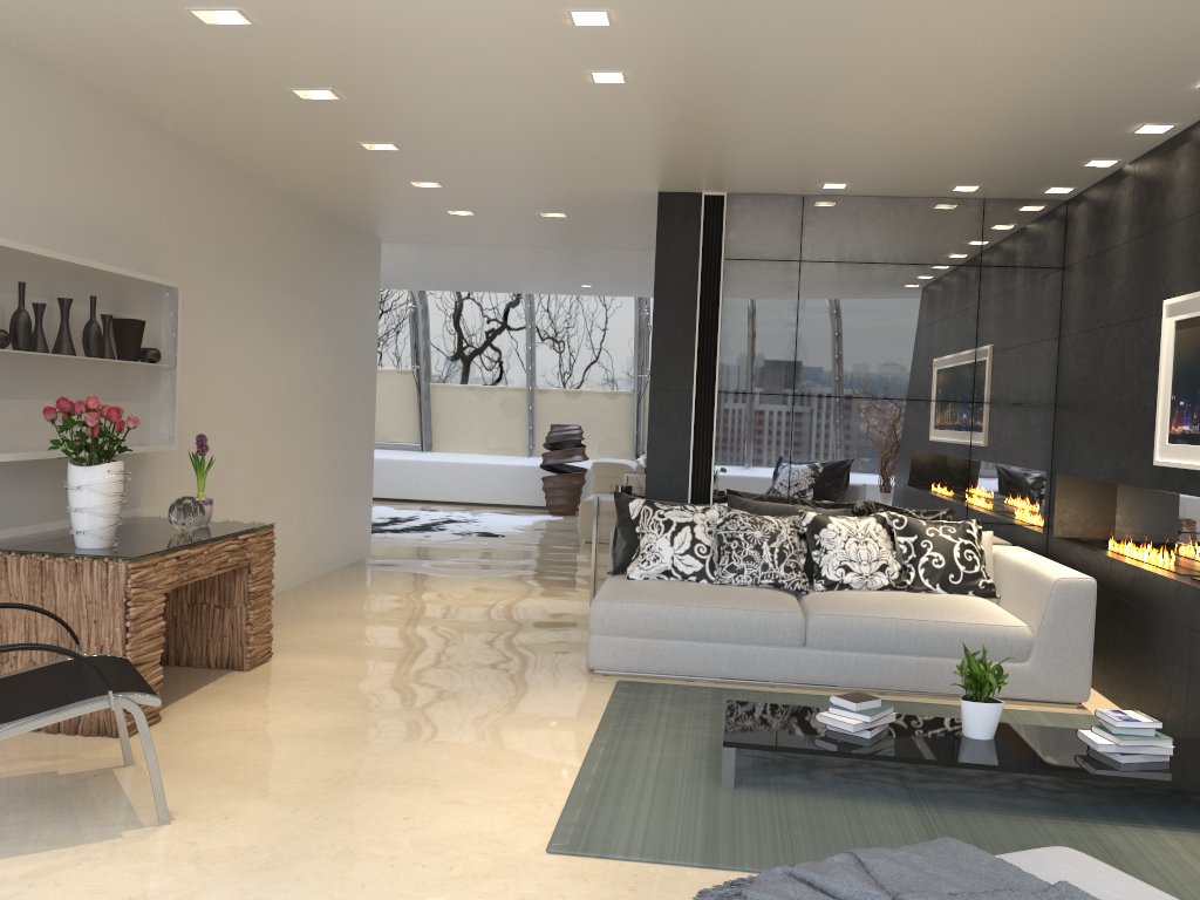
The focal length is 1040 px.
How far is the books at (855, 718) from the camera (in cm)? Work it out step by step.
Opposite edges: (815, 717), (895, 716)
Physical span ≈ 32.3 cm
Span in pixels = √((895 - 815)² + (717 - 716)²) = 80 px
Distance = focal length · physical span / span in pixels = 1040 · 32.3 / 80 = 419.9 cm
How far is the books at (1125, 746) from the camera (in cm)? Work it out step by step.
Opposite edges: (1076, 736), (1174, 749)
Physical span ≈ 37.9 cm
Span in pixels = √((1174 - 1076)² + (749 - 736)²) = 99 px
Distance = focal length · physical span / span in pixels = 1040 · 37.9 / 99 = 398.1 cm
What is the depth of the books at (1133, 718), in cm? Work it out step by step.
Opposite edges: (1096, 715), (1161, 721)
Physical span ≈ 25.4 cm
Span in pixels = √((1161 - 1096)² + (721 - 715)²) = 65 px
Distance = focal length · physical span / span in pixels = 1040 · 25.4 / 65 = 406.4 cm
